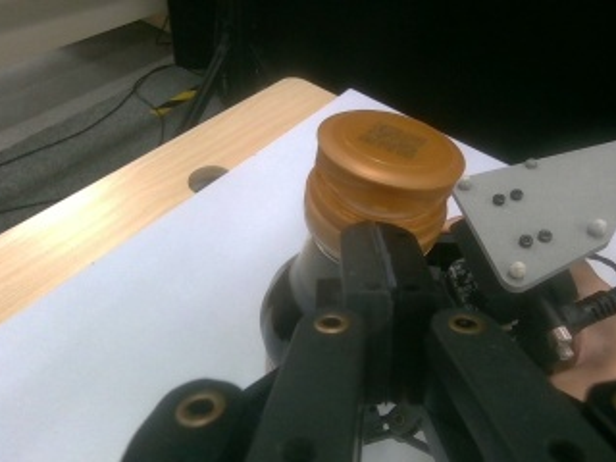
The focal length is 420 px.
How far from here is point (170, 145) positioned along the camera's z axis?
0.505 metres

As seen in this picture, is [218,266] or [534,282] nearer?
[534,282]

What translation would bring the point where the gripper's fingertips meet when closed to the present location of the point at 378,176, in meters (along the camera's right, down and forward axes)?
(0.002, -0.022, -0.002)

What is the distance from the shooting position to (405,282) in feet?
0.265

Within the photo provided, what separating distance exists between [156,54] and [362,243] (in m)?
2.098

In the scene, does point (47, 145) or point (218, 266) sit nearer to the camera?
point (218, 266)

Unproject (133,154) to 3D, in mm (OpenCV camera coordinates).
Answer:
(-600, -263, 1482)

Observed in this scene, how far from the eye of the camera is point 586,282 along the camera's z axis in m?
0.187

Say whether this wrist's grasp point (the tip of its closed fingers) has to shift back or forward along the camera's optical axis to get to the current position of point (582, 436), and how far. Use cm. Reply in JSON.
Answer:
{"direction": "back", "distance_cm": 6.6}

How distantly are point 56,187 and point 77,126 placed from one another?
313 millimetres

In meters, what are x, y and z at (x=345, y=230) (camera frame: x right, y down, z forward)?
(0.009, 0.000, 0.101)

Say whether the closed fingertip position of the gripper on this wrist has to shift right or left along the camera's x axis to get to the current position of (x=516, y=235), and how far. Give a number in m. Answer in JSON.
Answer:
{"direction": "right", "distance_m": 0.056}

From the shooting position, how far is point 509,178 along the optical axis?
0.523 feet

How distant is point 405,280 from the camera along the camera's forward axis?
0.081 m

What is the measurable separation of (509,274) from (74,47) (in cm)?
219.2

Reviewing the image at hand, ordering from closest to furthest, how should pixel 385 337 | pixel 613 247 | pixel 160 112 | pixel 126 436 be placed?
pixel 385 337 → pixel 126 436 → pixel 613 247 → pixel 160 112

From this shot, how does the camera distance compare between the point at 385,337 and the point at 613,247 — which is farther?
the point at 613,247

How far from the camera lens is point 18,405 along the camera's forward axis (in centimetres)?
28.7

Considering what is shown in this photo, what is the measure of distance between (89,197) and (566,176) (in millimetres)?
431

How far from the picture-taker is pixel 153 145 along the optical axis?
152.7cm

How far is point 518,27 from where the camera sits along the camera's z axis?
2.488 ft

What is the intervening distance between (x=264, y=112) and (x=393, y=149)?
18.88 inches

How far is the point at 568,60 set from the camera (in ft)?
2.383

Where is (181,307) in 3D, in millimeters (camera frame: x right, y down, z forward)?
(-101, 62, 345)

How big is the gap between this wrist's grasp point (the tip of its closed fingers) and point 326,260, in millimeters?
13

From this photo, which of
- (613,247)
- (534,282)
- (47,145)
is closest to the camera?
(534,282)

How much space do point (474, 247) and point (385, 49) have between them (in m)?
0.953
